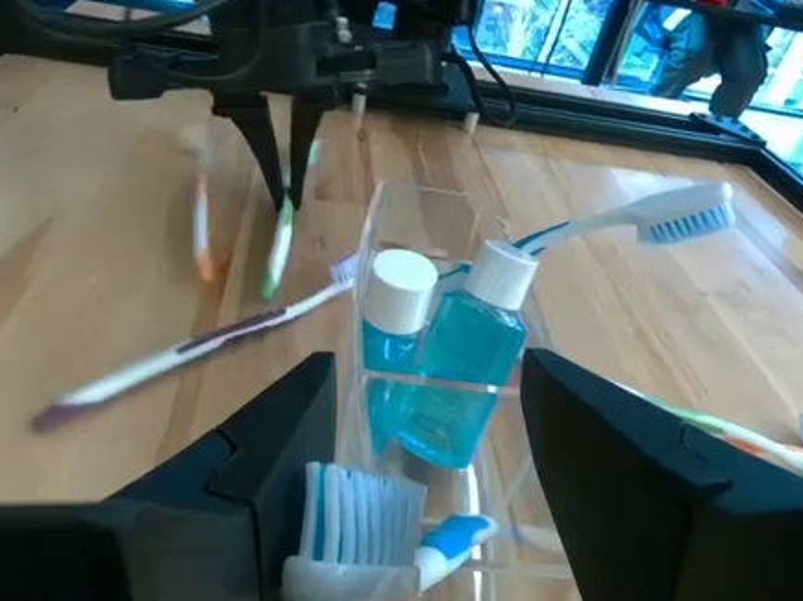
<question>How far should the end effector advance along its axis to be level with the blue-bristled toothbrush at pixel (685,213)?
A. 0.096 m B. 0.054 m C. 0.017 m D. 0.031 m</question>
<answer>A. 0.096 m</answer>
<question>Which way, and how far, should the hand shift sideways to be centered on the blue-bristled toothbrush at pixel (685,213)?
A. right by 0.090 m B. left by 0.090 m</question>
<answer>A. right by 0.090 m</answer>
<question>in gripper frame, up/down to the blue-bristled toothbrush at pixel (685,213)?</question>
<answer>Up by 0.003 m.</answer>
